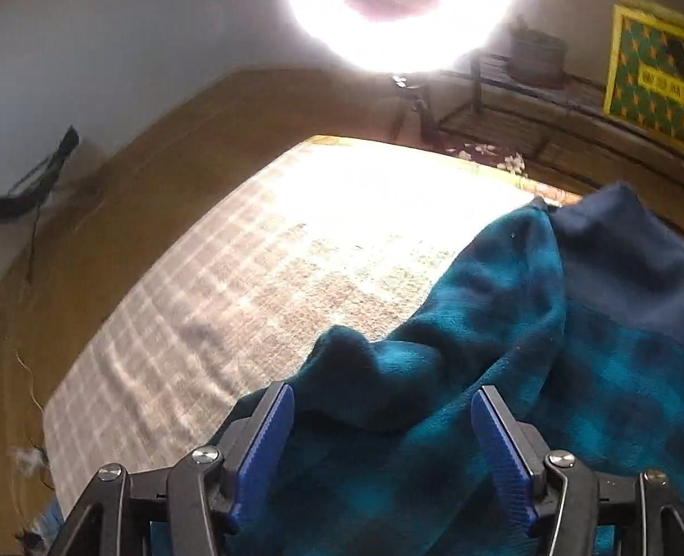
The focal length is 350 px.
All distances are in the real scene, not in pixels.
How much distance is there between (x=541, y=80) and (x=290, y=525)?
3.045ft

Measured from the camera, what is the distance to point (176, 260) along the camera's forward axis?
442 mm

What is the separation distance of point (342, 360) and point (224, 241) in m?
0.309

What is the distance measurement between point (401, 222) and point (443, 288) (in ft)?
0.411

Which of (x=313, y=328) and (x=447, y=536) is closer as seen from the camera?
(x=447, y=536)

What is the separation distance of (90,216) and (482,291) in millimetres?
1958

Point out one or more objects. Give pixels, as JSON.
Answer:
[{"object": "metal rack", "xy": [517, 98]}]

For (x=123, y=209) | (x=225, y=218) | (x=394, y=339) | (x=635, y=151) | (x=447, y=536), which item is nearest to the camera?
(x=447, y=536)

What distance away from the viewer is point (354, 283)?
323 mm

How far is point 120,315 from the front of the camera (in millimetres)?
414

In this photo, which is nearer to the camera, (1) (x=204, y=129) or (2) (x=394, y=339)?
(2) (x=394, y=339)

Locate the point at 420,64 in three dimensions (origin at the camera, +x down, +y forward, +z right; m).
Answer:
(-0.312, 0.428, 0.106)

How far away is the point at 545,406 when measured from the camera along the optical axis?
7.25 inches

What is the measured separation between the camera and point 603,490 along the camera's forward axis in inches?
2.12

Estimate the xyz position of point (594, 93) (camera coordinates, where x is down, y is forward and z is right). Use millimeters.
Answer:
(-458, 583, 588)

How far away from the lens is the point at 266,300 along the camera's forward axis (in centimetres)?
34.2

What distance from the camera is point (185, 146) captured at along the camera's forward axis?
1.543m

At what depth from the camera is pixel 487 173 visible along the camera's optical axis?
37.3 centimetres
